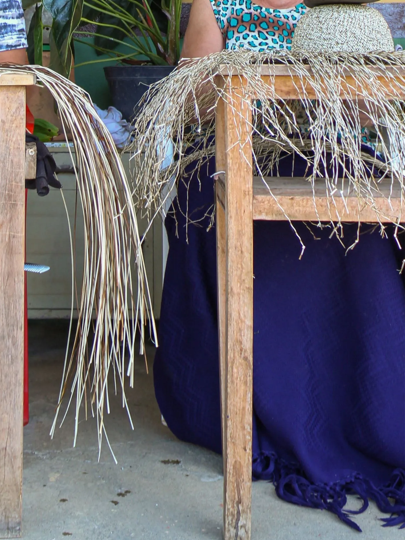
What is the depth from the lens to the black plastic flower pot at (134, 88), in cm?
385.7
